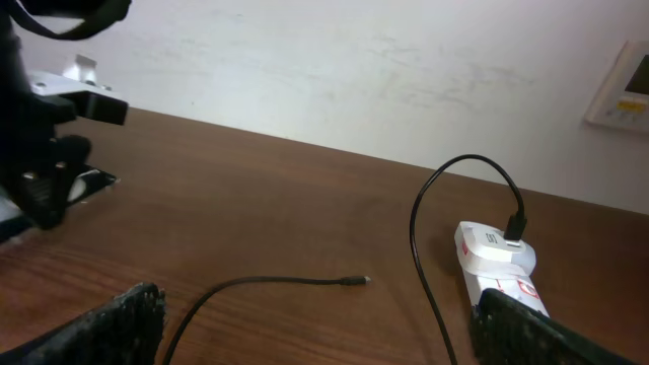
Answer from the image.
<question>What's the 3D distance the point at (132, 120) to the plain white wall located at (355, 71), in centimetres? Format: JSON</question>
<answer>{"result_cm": 42.3}</answer>
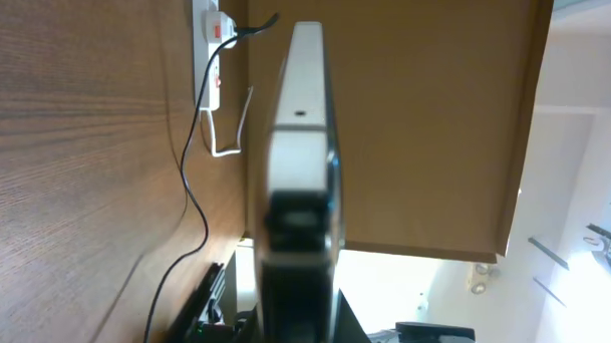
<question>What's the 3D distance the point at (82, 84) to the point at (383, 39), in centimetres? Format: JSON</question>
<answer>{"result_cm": 73.9}</answer>
